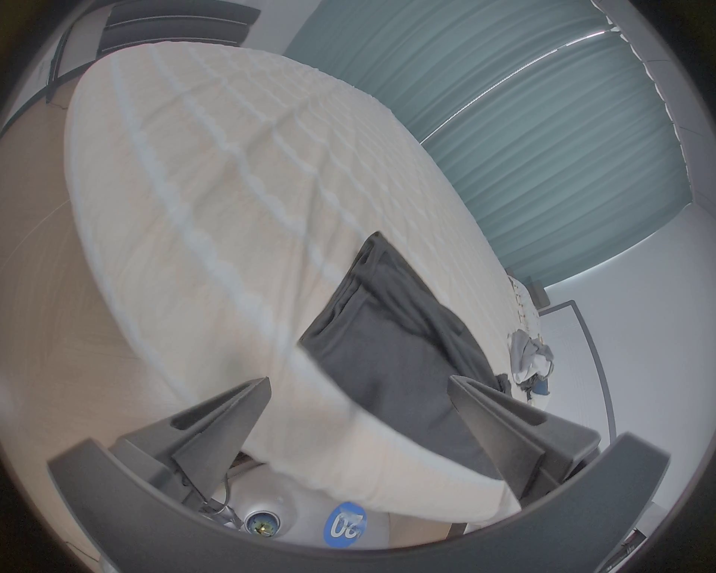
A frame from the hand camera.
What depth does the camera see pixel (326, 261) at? 0.18 m.
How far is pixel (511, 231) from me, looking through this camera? 1.33 m.
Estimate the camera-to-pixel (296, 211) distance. 0.17 m.
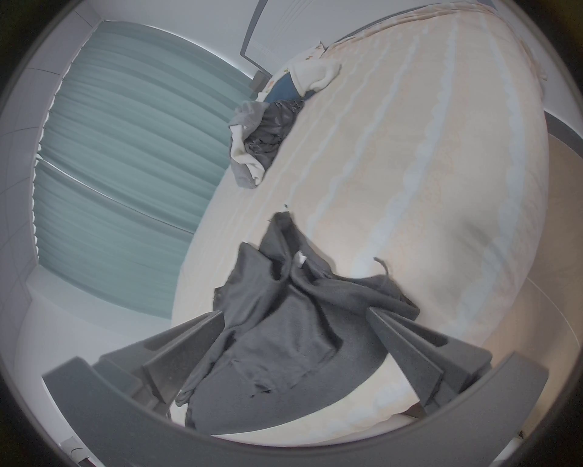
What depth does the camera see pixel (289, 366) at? 0.11 m.
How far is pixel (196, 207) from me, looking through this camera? 1.51 m.
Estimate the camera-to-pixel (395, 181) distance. 0.12 m.
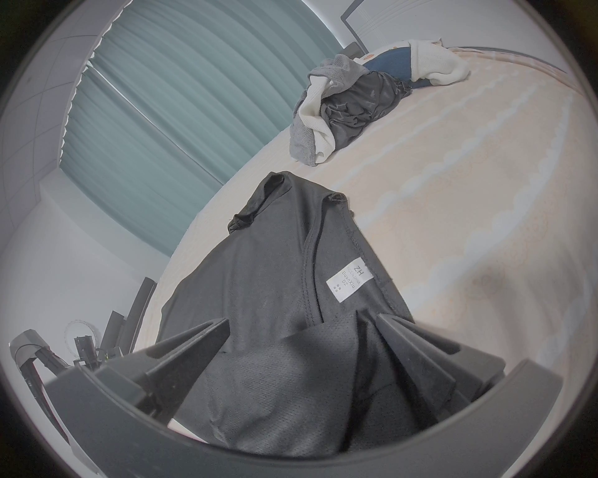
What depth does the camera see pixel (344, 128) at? 0.23 m.
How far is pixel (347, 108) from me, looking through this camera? 0.21 m.
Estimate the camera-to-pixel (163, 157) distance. 1.23 m.
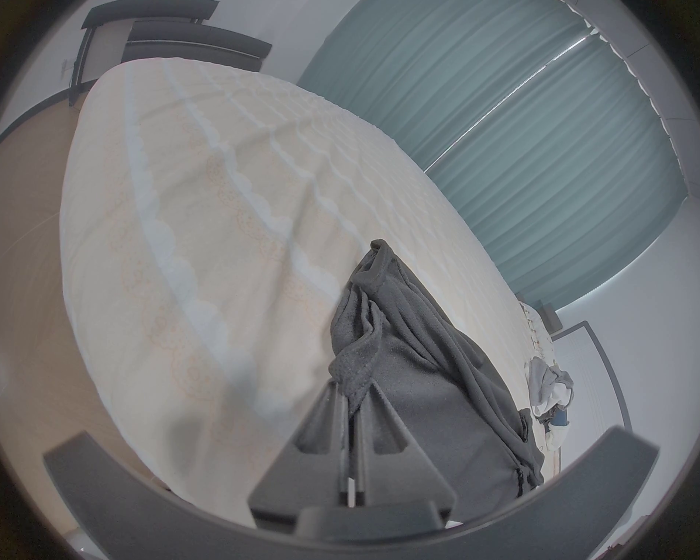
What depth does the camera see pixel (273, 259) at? 0.12 m.
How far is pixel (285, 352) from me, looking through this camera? 0.10 m.
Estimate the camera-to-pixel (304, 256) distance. 0.14 m.
